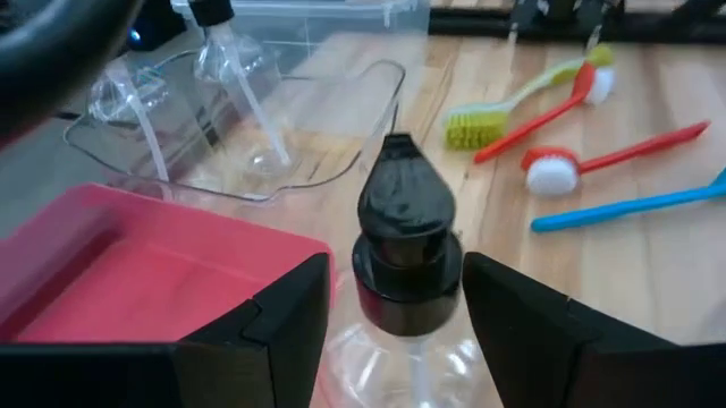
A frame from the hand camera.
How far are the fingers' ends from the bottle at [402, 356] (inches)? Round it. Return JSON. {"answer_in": 6}
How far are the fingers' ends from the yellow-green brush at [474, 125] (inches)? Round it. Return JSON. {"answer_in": 12}
